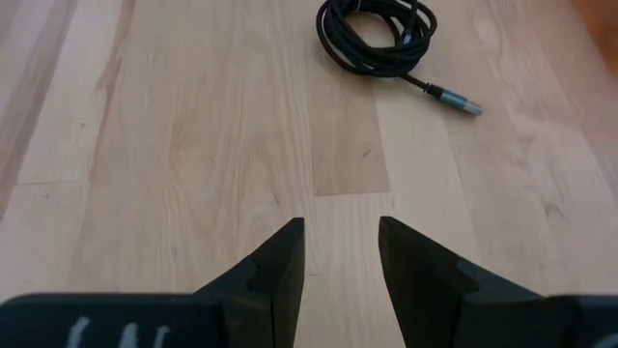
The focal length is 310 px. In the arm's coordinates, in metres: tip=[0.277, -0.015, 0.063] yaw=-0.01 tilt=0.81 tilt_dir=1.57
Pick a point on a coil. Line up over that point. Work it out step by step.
Coil: pixel (377, 33)
Spot straight below the gripper: (330, 264)
Error right in the image ~ 0.040 m
Error up in the image ~ 0.177 m
Image right, in the arm's axes = (cos(yaw), sin(yaw)) = (cos(-0.01), sin(-0.01)) = (1.000, -0.010)
Image up, in the arm's axes = (-sin(yaw), cos(yaw)) = (0.010, 1.000)
Move = error right * image right + error up * image up = 0.040 * (1.000, -0.010) + 0.177 * (0.010, 1.000) = (0.042, 0.177) m
New position = tip + move = (0.277, -0.015) + (0.042, 0.177) = (0.319, 0.162) m
Length of the move = sqrt(0.042**2 + 0.177**2) = 0.182 m
Lined up before the move (within 0.02 m)? 0.182 >= 0.02, so no
